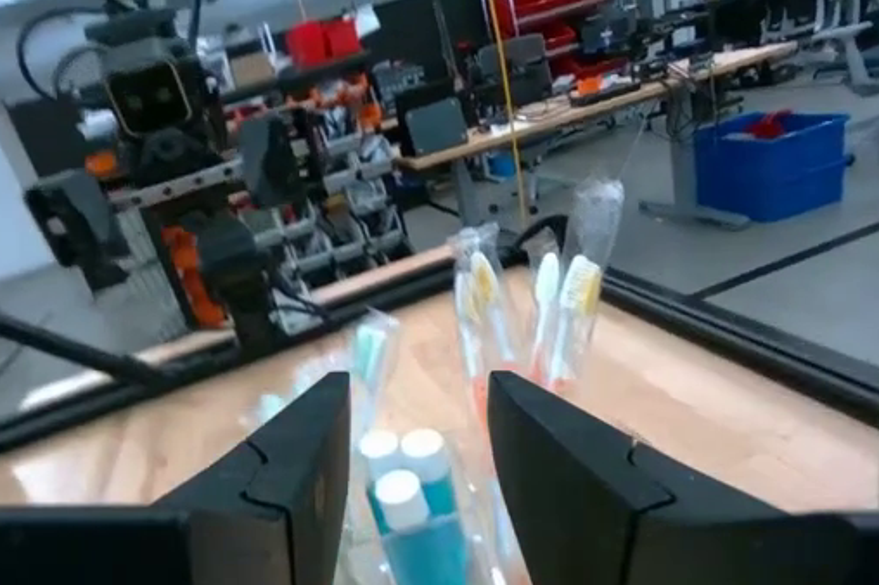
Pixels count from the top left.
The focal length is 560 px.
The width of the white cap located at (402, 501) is 2.2 centimeters.
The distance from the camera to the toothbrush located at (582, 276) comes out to 29.4 centimeters.
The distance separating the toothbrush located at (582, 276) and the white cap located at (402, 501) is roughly 14.8 centimeters.
